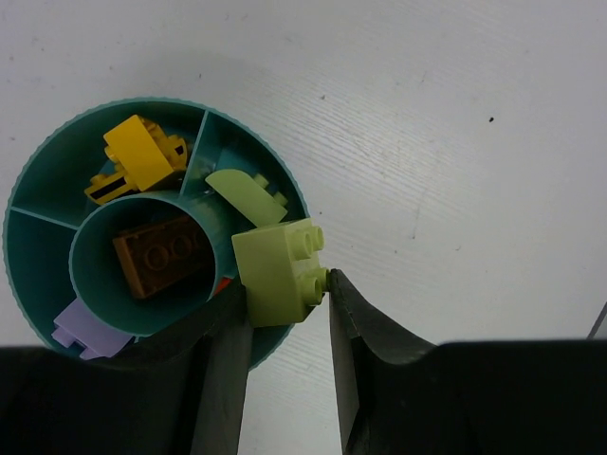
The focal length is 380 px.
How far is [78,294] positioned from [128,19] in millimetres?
197

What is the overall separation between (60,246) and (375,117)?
222 mm

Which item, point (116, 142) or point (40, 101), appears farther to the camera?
point (40, 101)

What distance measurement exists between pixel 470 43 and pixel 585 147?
0.402 feet

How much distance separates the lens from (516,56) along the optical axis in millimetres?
275

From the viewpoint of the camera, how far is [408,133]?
0.277 m

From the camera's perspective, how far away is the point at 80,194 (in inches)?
8.38

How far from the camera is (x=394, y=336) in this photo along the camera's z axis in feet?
0.265

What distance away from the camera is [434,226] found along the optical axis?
288 millimetres

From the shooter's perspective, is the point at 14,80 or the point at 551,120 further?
the point at 551,120

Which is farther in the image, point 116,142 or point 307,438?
point 307,438

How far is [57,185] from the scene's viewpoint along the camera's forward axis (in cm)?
19.6

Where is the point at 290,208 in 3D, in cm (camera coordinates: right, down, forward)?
(-0.9, -1.3, 21.8)

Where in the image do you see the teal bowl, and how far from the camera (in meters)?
(33, 261), 0.193 meters

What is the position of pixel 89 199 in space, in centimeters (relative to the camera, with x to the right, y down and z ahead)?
(-12.5, -1.8, 21.6)

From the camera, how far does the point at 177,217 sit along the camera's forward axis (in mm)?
203

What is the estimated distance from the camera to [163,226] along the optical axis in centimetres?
19.3

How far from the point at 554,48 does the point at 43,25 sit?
0.363 m
